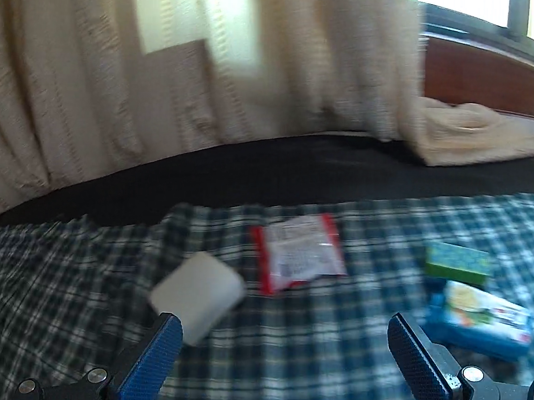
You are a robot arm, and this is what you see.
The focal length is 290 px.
How far is the red-and-white packet near (x=298, y=250) from where the picture was taken?
approximately 8.5 inches
Estimate depth: the green block near (x=447, y=261).
approximately 8.3 inches
Is the width of the red-and-white packet near (x=298, y=250) above 4 inches? True or false?
false
